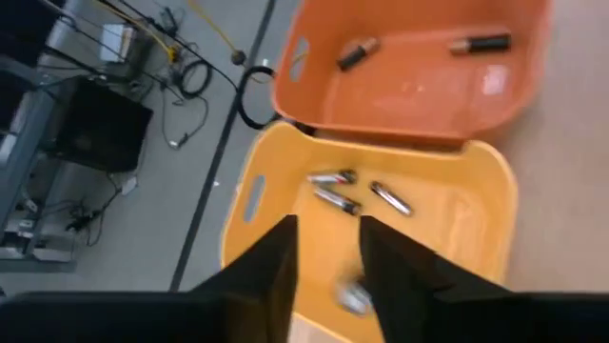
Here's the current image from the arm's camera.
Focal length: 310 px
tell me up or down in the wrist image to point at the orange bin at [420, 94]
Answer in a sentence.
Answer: To point right at the orange bin at [420, 94], the image-frame shift for the gripper is up.
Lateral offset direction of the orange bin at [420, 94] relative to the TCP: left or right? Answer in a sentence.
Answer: With respect to the fingers, the orange bin at [420, 94] is located on the right.
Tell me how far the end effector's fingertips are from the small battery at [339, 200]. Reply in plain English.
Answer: Distance from the fingertips to the small battery at [339, 200]: 0.182 m.
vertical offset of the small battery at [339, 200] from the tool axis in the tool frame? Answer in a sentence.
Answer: The up/down move of the end effector in its own frame that lines it up with the small battery at [339, 200] is 0.066 m down.
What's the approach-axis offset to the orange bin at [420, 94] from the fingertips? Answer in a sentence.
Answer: The along-axis distance from the fingertips to the orange bin at [420, 94] works out to 0.201 m.
